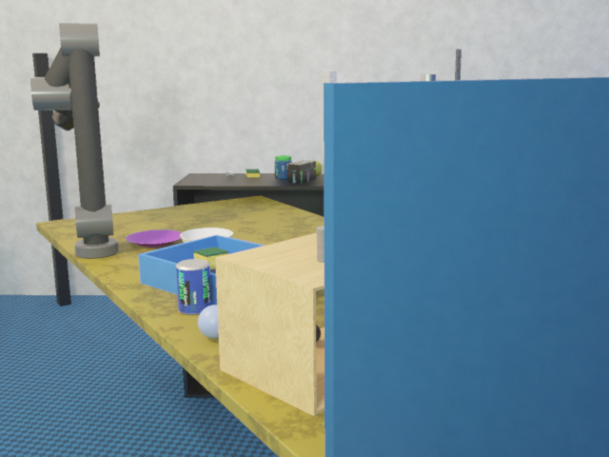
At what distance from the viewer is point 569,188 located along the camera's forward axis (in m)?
1.034

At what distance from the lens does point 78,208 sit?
78.85 inches

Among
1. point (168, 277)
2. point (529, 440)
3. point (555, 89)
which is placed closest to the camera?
point (555, 89)

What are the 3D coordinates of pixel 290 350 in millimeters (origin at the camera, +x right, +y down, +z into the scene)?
(-22, 197, 1125)

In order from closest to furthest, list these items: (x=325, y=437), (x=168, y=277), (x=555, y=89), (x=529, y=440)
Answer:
(x=325, y=437) → (x=555, y=89) → (x=529, y=440) → (x=168, y=277)

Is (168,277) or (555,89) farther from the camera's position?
(168,277)

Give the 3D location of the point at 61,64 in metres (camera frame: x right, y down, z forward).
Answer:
(-0.670, -0.453, 1.960)

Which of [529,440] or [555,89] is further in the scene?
[529,440]

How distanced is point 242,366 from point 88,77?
3.601 ft

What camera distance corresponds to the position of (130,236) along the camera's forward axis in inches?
85.84

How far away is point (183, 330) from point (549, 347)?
747 millimetres

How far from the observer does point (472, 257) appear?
3.124ft

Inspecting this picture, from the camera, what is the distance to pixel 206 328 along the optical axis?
139.6 centimetres

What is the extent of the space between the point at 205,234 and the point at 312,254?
949mm

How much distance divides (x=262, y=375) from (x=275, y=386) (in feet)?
0.114

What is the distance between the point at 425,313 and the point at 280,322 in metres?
0.290

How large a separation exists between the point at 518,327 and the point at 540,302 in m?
0.057

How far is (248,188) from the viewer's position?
9.272 feet

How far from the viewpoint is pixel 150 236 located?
2219 millimetres

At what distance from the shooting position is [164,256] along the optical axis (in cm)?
181.9

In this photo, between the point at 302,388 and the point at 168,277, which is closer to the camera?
the point at 302,388

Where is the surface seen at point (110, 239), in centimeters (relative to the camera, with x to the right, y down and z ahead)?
(-56.8, 3.2, 207.9)

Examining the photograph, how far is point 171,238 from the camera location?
2.198 m
